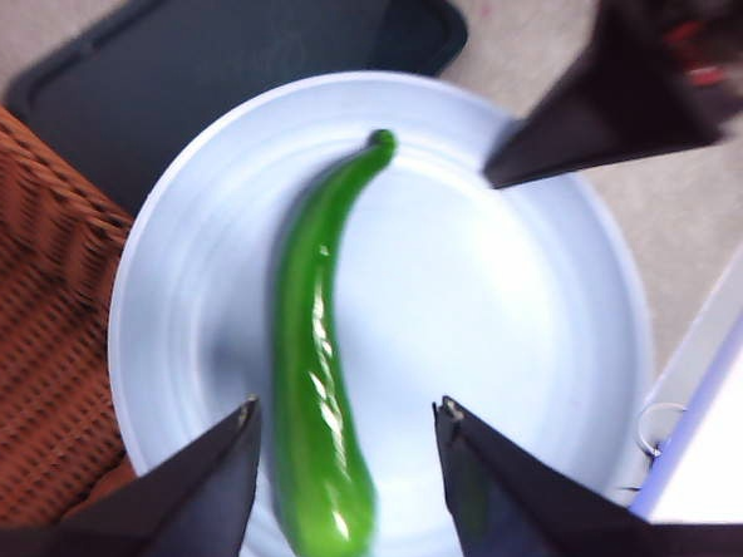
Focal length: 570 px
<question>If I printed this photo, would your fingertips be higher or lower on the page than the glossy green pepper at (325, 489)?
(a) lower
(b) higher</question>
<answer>b</answer>
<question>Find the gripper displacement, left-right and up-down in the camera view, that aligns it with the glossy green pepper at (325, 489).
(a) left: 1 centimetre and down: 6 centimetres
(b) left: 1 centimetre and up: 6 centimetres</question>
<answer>a</answer>
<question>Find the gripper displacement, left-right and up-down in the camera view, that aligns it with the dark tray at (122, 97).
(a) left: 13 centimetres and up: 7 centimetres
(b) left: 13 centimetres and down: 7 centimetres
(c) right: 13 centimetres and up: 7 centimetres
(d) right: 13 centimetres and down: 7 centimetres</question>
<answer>a</answer>
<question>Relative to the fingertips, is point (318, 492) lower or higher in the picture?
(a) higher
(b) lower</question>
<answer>b</answer>
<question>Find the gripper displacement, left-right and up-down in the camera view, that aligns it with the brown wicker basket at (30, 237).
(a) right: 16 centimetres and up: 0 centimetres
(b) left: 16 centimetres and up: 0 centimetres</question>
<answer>b</answer>
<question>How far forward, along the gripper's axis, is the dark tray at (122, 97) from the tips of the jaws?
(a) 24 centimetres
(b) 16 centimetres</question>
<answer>a</answer>
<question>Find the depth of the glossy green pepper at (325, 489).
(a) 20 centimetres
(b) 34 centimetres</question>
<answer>a</answer>
